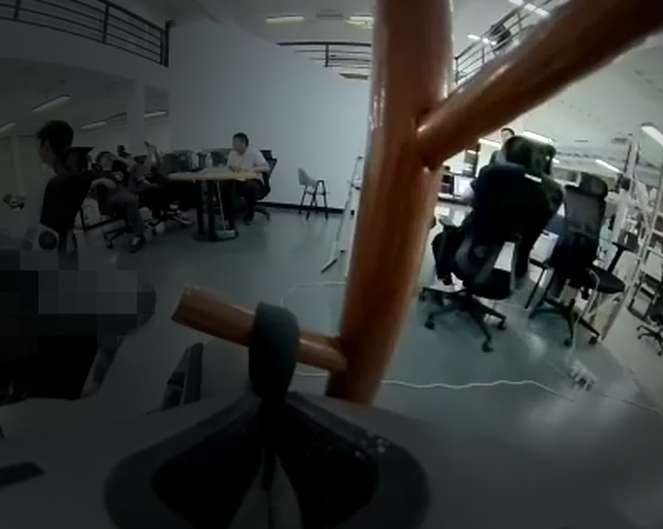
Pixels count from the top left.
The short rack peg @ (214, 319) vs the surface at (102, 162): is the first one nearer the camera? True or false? True.
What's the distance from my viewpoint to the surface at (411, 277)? 0.151m.
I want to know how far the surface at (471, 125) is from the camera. 0.106m.
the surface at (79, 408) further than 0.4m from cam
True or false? True.
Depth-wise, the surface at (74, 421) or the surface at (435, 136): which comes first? The surface at (435, 136).
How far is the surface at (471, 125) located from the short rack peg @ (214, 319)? 0.147m.
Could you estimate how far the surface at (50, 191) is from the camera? 0.840m.
